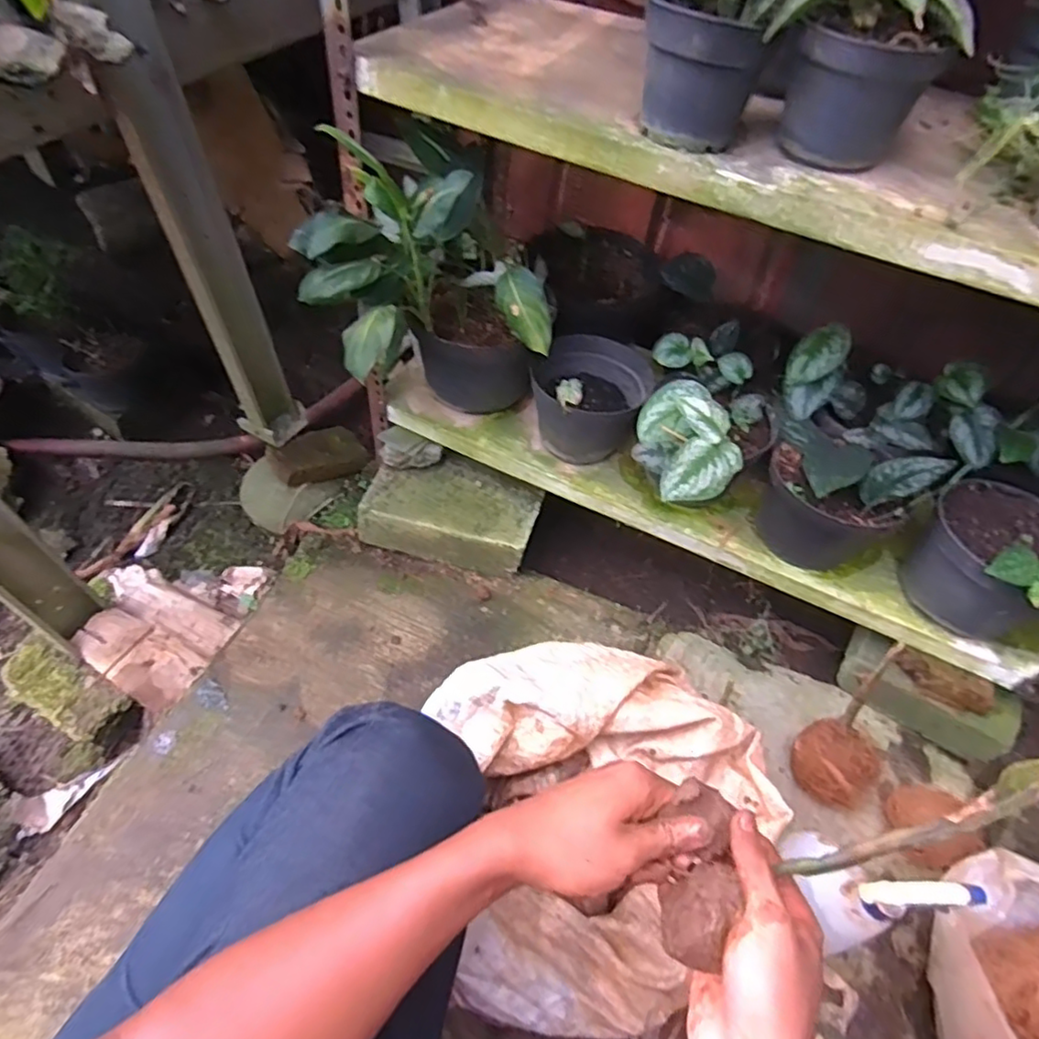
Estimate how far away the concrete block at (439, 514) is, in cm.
101.7
